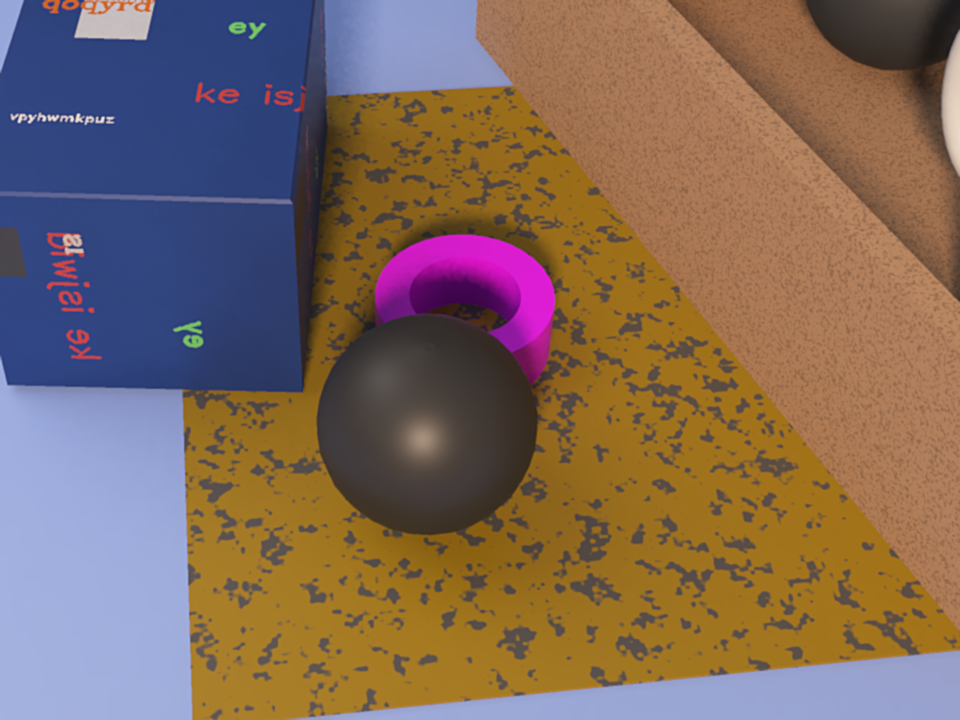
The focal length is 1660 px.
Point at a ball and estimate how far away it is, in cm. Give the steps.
Position in the image: (427, 424)
Edges: (381, 324), (474, 524)
Size in pixels = √((474 - 381)² + (524 - 324)²) = 221 px
True size ≈ 5.5 cm
Depth = focal length · true size / size in pixels = 1660 · 5.5 / 221 = 41.3 cm
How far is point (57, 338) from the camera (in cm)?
45.4
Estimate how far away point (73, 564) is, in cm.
42.8
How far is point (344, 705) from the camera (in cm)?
40.2
